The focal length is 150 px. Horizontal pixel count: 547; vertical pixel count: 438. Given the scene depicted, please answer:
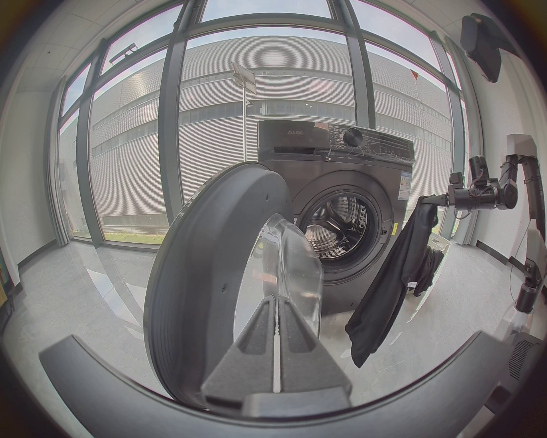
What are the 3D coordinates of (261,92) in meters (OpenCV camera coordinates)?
(-0.079, -0.900, 0.849)

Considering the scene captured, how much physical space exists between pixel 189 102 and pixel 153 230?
3.786 ft

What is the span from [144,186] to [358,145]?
4.927 ft

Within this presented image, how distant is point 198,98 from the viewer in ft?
2.816

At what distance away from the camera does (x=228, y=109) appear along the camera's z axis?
89.6 cm

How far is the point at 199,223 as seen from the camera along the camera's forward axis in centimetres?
10.8

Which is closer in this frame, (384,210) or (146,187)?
(384,210)

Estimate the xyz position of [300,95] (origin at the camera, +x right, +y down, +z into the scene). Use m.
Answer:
(0.200, -0.875, 0.853)

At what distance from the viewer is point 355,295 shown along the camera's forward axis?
0.593 metres

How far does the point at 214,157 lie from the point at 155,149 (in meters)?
0.513

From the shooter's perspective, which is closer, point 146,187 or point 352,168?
point 352,168

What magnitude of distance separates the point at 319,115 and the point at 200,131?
2.873ft

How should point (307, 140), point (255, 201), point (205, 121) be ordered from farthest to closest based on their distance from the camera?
1. point (205, 121)
2. point (307, 140)
3. point (255, 201)

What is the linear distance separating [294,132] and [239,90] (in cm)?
88.7

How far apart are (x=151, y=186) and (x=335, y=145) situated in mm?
1351

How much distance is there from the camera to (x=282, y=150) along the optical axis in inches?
15.87

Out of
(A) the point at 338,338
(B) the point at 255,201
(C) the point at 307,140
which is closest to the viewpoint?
(B) the point at 255,201

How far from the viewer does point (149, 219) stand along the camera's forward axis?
1121 millimetres

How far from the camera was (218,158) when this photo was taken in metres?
1.002

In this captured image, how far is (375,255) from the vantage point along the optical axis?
0.534 metres

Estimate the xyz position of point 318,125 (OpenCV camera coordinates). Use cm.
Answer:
(13.7, -27.7, 38.2)

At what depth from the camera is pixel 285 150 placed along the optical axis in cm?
40.3

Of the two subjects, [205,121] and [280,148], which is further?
[205,121]
